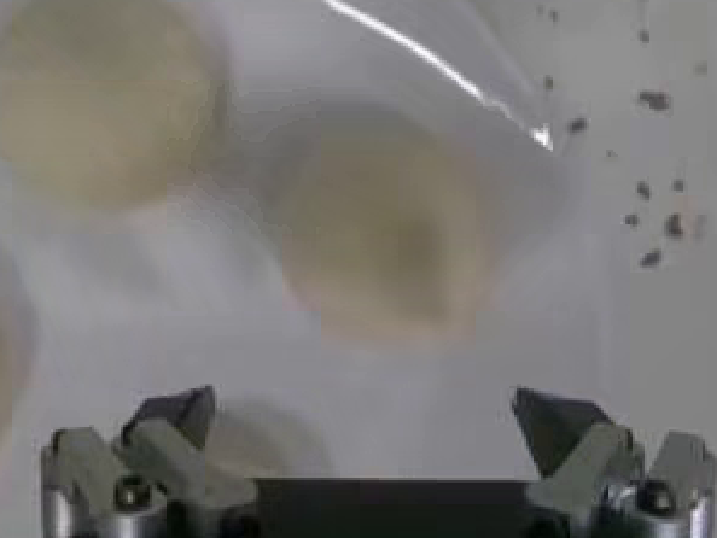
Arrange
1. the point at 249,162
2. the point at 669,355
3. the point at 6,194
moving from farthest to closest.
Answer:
1. the point at 669,355
2. the point at 249,162
3. the point at 6,194

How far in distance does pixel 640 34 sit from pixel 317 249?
0.178 metres

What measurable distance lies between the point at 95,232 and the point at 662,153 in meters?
0.237

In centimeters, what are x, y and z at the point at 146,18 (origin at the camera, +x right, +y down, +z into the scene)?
(-7.9, -9.3, 28.5)

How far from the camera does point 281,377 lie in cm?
29.1

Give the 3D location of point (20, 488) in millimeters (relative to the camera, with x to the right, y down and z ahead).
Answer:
(-114, 73, 265)

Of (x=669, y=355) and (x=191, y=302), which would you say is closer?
(x=191, y=302)

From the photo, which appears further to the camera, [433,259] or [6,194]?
[433,259]

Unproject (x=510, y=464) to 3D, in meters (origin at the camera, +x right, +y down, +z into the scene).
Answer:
(0.057, 0.074, 0.307)

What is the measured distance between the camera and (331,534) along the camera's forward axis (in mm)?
150

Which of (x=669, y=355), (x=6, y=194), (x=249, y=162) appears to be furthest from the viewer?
(x=669, y=355)

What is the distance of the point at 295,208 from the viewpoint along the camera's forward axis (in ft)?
0.977

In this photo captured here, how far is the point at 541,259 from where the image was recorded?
1.030 feet

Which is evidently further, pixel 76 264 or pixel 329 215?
pixel 329 215

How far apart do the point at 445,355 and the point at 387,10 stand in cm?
13.5

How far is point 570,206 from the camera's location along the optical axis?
315mm

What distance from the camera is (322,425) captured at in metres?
0.293

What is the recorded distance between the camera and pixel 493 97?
1.018ft

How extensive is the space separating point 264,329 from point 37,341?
0.259 ft

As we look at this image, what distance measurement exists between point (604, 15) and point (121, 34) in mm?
207

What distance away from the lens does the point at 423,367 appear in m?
0.304

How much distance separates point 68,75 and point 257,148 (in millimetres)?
73

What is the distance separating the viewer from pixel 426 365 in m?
0.304
